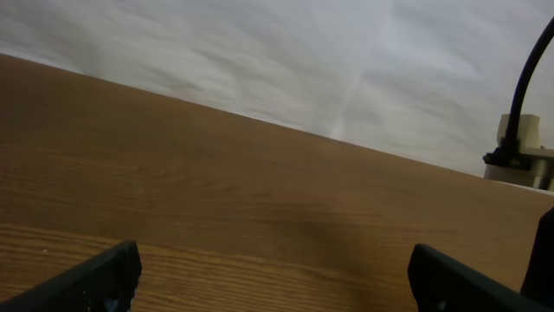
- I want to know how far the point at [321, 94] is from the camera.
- 62.0 cm
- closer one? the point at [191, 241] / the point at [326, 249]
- the point at [191, 241]
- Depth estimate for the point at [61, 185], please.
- 31.3 cm
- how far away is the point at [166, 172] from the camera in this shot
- 38.8 cm
